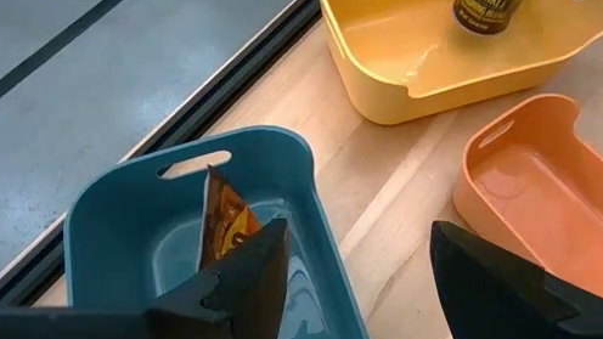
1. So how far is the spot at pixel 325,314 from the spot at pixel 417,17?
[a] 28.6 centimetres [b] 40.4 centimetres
[a]
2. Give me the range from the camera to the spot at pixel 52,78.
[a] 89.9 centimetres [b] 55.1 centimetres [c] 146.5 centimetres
[c]
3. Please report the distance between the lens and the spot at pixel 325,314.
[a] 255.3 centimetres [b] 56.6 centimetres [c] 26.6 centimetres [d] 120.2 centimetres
[c]
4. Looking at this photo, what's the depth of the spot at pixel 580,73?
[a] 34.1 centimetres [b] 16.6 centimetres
[a]
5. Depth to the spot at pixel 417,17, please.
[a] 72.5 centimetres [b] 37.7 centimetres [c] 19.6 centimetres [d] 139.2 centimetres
[b]
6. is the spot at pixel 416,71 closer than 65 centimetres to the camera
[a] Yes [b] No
[a]
